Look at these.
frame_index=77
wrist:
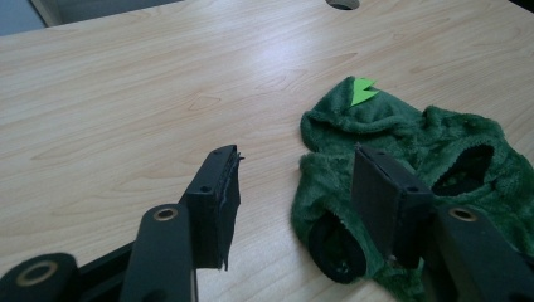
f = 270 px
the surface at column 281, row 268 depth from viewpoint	17.9 centimetres
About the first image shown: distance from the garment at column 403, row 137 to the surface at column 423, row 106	7.1 centimetres
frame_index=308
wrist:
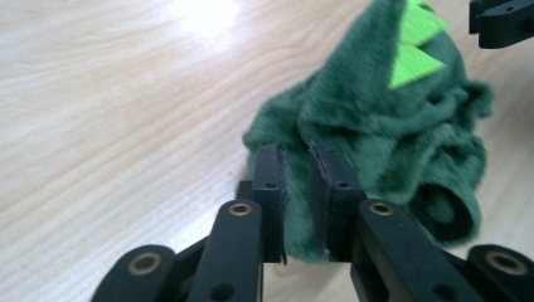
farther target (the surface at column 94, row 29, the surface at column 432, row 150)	the surface at column 94, row 29
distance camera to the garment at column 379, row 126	13.8 centimetres
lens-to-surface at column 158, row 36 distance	23.2 centimetres
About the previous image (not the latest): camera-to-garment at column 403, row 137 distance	22.9 centimetres
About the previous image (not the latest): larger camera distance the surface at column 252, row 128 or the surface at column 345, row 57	the surface at column 345, row 57
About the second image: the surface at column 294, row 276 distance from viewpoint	16.2 centimetres
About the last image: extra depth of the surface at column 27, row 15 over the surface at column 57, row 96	3.0 centimetres
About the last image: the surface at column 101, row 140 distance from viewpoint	18.5 centimetres
